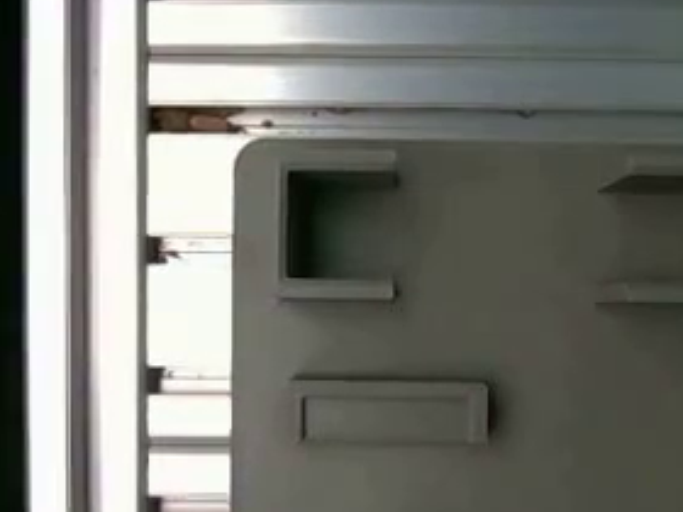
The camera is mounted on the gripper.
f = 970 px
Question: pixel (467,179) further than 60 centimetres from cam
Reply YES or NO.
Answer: NO

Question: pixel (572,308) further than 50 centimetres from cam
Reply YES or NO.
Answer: NO

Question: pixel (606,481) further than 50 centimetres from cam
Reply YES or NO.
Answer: NO

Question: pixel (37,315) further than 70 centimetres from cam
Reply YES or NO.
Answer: NO

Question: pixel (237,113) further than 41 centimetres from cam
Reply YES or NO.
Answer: NO

